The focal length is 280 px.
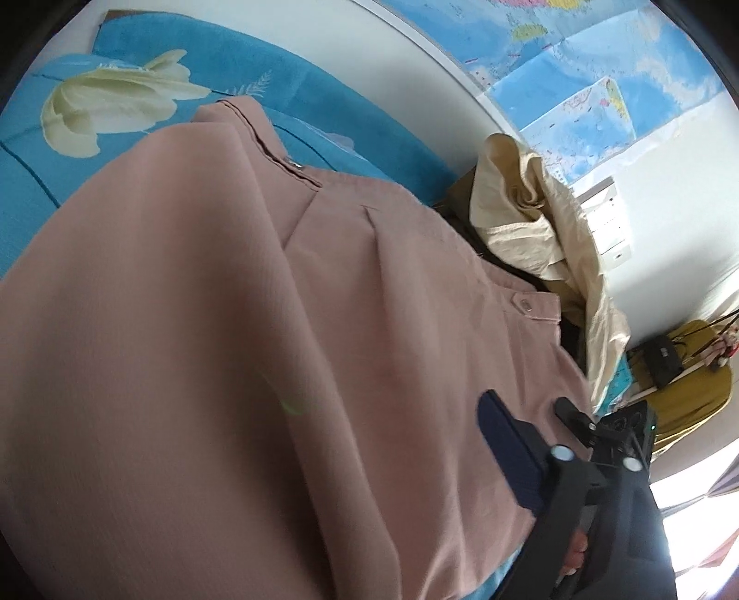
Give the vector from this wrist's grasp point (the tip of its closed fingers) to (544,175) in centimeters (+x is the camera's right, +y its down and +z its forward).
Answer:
(19.6, -19.5, 11.5)

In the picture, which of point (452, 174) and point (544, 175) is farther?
point (452, 174)

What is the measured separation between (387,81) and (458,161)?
0.482 ft

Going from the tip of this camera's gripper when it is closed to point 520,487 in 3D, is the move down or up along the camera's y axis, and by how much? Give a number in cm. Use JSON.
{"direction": "down", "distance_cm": 2.1}

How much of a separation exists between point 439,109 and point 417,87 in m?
0.040

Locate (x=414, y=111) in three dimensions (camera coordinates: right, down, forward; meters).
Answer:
(0.054, -0.252, 0.278)

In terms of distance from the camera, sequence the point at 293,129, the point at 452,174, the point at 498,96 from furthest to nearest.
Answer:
the point at 452,174 > the point at 498,96 > the point at 293,129

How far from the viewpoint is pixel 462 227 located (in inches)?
12.31

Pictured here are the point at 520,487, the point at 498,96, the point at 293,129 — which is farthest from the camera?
the point at 498,96

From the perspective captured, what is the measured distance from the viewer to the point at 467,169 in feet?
1.122

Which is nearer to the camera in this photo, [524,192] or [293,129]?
[293,129]

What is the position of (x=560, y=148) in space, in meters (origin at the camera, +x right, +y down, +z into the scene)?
(0.275, -0.244, 0.288)

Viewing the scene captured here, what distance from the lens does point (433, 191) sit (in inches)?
13.93

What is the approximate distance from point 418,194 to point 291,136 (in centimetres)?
19.8

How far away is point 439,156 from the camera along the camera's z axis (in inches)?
13.00

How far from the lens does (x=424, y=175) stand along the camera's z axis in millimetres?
337

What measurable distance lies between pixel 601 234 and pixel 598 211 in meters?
0.061

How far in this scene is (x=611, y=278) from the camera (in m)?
0.500

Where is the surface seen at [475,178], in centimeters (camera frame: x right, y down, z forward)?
(11.7, -15.4, 27.4)

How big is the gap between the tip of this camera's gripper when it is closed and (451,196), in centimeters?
28.5

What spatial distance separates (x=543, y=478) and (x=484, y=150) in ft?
1.057

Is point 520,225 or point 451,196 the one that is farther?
point 451,196

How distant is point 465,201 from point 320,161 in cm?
17.5

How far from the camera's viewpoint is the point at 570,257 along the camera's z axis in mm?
283

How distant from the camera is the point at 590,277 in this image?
0.921 feet

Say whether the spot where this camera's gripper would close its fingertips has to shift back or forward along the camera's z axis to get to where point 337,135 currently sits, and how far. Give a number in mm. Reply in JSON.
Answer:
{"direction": "forward", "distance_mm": 152}

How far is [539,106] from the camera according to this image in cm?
24.2
